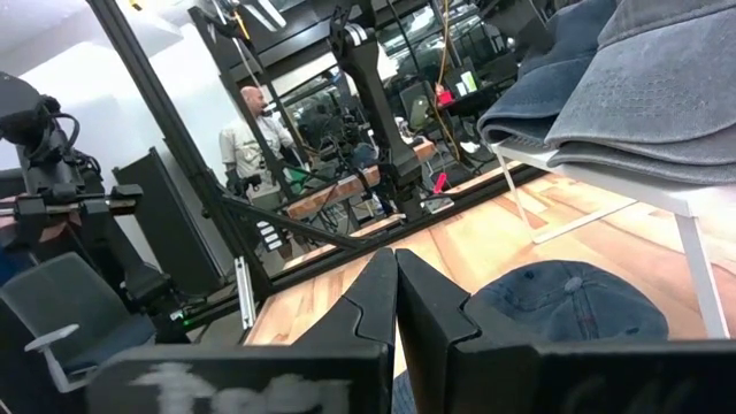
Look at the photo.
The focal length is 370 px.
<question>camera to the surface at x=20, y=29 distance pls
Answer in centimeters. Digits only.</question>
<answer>275.9</answer>
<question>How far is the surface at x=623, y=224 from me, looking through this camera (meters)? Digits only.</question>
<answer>0.490</answer>
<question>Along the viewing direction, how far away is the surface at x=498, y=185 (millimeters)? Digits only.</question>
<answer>801</answer>
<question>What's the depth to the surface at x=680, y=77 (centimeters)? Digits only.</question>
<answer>20.7</answer>
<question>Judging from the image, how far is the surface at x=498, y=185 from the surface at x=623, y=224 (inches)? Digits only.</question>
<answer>12.7</answer>
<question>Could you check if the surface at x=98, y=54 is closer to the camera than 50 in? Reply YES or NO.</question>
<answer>NO</answer>
